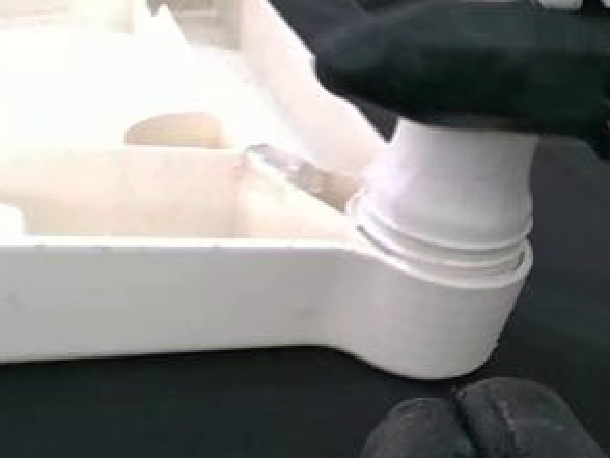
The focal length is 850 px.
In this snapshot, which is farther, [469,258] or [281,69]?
[281,69]

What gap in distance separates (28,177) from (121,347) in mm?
49

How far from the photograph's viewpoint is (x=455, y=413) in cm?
8.7

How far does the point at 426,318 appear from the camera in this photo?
227 millimetres

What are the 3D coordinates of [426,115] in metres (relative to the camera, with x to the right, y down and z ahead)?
(0.028, -0.026, 0.196)

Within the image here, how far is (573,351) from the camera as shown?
0.901 ft

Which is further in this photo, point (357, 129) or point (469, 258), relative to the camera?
point (357, 129)

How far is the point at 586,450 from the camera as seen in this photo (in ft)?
0.245

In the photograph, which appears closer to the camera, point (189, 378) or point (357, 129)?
point (189, 378)

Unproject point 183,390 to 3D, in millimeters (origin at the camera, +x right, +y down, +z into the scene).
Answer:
(-32, 43, 224)

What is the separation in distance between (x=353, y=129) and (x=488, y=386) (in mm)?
222

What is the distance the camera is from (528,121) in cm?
19.1

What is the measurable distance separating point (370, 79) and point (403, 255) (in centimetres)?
4.9

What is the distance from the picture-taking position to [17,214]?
22.1cm

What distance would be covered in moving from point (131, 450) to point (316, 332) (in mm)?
61

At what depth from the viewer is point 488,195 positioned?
0.208 m

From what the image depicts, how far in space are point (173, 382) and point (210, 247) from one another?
1.65 inches

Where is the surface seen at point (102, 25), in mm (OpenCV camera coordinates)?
(-81, -82, 369)

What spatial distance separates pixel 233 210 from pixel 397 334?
0.187ft

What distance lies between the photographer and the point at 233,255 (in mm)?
212

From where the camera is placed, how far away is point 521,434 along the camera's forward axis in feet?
0.247
